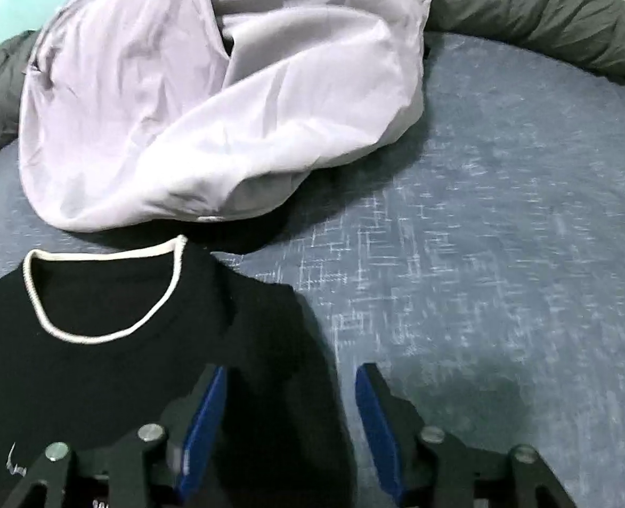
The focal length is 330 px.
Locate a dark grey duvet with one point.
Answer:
(559, 13)

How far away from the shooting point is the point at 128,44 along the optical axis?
0.245m

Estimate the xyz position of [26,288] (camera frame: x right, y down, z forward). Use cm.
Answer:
(-24.0, 2.2, 19.7)

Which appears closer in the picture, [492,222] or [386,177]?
[492,222]

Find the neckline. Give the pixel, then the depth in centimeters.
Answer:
[100,295], 19.7 centimeters

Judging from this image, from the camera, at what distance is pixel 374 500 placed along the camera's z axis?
0.121 metres

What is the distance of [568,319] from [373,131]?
0.172 m

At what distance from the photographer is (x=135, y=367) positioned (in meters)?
0.163

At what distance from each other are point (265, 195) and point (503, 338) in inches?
6.24

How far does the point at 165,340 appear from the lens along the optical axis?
169mm

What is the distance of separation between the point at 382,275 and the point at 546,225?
138mm

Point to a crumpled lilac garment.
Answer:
[196, 98]

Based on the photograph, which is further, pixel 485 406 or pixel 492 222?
pixel 492 222

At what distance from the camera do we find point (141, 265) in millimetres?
203

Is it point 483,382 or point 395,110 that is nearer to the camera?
point 483,382

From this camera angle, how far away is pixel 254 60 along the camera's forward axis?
8.30 inches

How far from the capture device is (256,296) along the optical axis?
178 millimetres

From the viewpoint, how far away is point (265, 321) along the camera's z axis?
16.4cm

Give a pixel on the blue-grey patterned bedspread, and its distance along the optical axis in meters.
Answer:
[505, 268], 0.183 meters

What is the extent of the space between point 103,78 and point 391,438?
15.45 inches

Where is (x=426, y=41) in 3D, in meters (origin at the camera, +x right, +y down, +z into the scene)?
(0.167, -0.309, 0.381)
